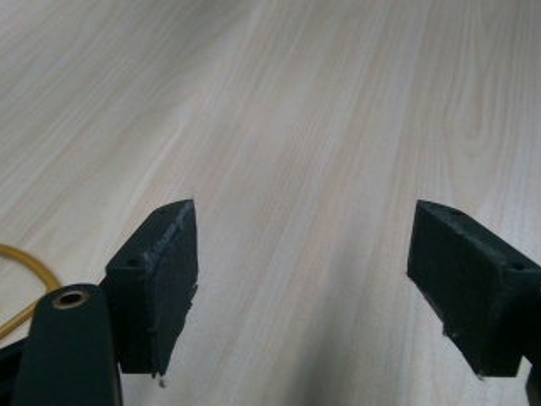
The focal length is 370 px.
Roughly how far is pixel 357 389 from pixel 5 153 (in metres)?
0.230

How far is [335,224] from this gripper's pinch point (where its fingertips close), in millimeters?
62

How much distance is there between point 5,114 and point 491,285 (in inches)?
11.13

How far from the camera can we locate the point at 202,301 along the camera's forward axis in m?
0.157

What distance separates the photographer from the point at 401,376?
134mm

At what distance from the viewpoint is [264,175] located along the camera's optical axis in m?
0.191

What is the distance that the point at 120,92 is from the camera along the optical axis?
0.240 meters

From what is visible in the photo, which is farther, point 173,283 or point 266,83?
point 266,83

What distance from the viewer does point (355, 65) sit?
0.233 meters

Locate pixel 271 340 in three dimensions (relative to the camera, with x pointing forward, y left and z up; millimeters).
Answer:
(146, 0, -55)

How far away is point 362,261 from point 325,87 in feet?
0.381

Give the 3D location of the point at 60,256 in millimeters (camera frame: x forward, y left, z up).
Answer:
(176, 101, -26)

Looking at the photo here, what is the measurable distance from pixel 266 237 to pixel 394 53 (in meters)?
0.155

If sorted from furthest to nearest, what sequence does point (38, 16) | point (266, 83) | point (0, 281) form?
point (38, 16)
point (266, 83)
point (0, 281)

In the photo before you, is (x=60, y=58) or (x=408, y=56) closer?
(x=408, y=56)

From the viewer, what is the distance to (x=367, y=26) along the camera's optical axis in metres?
0.256

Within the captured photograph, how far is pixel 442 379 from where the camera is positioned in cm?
13.3

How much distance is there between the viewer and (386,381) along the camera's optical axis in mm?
134

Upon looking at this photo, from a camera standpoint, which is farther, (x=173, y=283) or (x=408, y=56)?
(x=408, y=56)

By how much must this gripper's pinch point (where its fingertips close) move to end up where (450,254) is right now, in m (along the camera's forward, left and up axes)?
(-0.029, -0.032, -0.004)

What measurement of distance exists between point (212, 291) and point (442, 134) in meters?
0.144

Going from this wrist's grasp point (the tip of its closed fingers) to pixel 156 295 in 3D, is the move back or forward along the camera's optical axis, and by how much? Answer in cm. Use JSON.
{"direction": "back", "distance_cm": 4.0}

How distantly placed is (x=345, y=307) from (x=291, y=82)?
14.4cm

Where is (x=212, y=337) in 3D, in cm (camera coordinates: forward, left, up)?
(14.8, 2.4, -5.4)

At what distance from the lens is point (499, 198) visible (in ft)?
0.562

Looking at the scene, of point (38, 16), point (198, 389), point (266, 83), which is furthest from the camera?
point (38, 16)

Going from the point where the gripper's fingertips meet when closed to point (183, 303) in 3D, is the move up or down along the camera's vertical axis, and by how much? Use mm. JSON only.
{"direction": "down", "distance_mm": 18}
